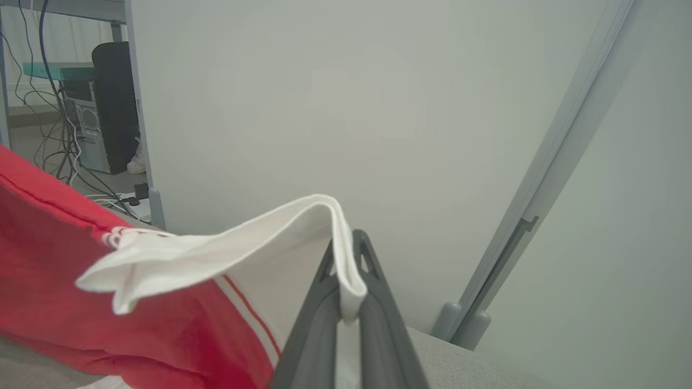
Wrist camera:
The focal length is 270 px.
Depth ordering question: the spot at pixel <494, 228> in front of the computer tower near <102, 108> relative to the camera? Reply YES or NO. YES.
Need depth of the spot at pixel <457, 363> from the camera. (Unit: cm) 35.2 cm.
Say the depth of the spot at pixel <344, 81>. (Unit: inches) 20.5 in.
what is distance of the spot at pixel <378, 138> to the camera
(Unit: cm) 54.2 cm.
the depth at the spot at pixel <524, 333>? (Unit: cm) 59.6 cm.
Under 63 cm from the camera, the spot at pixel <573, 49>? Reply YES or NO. YES.
